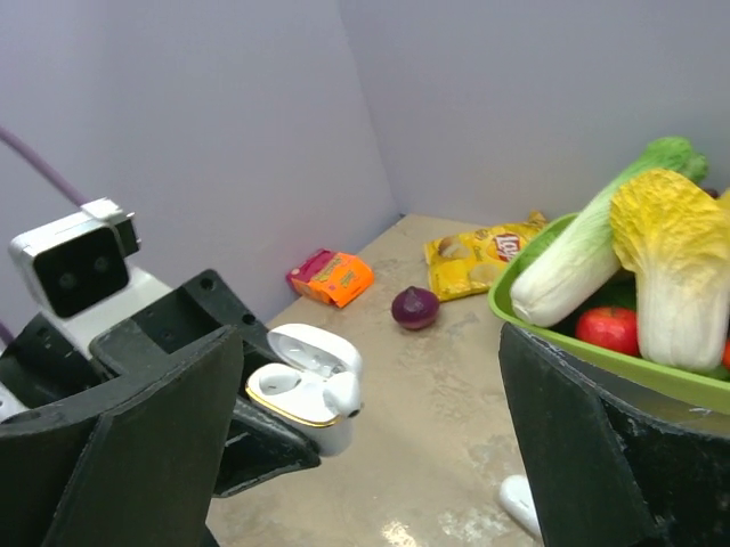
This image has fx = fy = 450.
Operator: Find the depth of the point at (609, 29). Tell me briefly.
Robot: Roughly 22 inches.
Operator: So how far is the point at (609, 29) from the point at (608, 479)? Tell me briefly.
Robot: I get 26 inches.
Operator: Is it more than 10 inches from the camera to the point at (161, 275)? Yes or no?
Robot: Yes
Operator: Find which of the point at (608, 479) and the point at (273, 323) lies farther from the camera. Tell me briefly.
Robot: The point at (273, 323) is further away.
